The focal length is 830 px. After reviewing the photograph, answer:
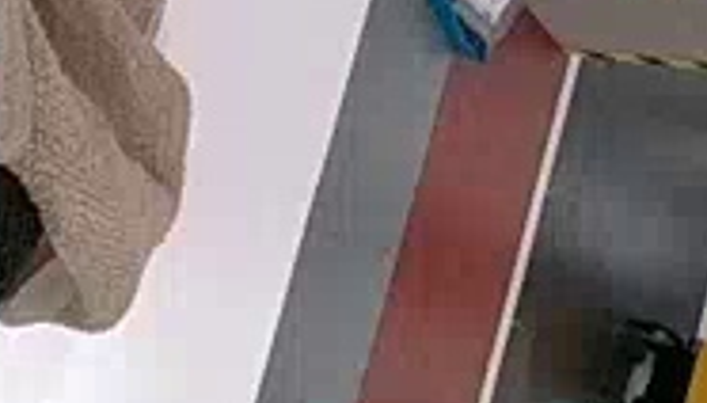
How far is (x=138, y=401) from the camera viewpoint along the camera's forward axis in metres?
0.453

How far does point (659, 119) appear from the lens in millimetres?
4230

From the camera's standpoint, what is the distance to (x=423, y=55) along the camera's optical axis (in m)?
2.196

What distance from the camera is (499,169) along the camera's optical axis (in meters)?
2.726

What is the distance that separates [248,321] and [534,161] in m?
2.558

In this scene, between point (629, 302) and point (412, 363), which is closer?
point (412, 363)

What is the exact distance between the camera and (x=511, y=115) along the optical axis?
2724 mm

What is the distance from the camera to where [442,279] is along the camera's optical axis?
2.544 m

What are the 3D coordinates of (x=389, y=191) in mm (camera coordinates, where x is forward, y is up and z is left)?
(2186, 27, -94)

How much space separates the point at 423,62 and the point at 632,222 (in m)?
2.355

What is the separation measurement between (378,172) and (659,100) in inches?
101.10

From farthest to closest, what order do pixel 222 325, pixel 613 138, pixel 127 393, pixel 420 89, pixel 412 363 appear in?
1. pixel 613 138
2. pixel 412 363
3. pixel 420 89
4. pixel 222 325
5. pixel 127 393

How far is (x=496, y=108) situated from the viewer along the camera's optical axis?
262.3cm

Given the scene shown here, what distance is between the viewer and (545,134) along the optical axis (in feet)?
9.873

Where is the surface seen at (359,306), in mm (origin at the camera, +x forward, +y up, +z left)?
(2178, -271, -13)

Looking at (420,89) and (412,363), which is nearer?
(420,89)

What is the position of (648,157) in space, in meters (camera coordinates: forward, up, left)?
(4.180, 0.223, -1.481)

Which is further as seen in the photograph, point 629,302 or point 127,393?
point 629,302

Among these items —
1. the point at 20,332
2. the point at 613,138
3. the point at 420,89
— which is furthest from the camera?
the point at 613,138

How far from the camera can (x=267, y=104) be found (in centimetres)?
49.2

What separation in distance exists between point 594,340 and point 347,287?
7.417 ft

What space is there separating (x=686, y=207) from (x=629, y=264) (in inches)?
40.09

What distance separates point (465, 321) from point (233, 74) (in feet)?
7.769
